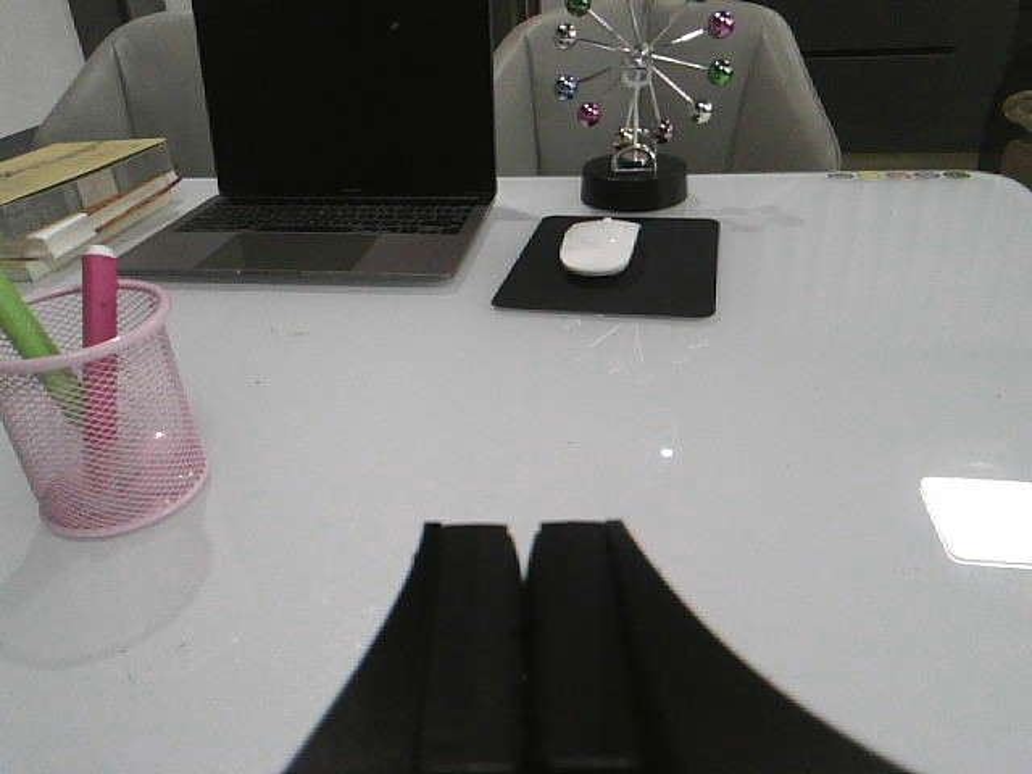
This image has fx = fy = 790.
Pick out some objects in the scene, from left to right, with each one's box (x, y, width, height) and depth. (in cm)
1. pink mesh pen holder: [0, 279, 208, 258]; 36.6 cm
2. book: [0, 139, 174, 100]; 68.8 cm
3. book: [0, 173, 179, 87]; 70.4 cm
4. book: [0, 184, 174, 98]; 82.3 cm
5. gray chair: [32, 11, 182, 166]; 118.2 cm
6. pink marker: [82, 245, 36, 239]; 39.2 cm
7. laptop: [119, 0, 378, 282]; 80.9 cm
8. black mouse pad: [492, 216, 227, 102]; 63.0 cm
9. gray chair: [495, 0, 347, 176]; 93.0 cm
10. colorful ball desk ornament: [553, 0, 182, 211]; 76.6 cm
11. white computer mouse: [560, 218, 80, 58]; 62.6 cm

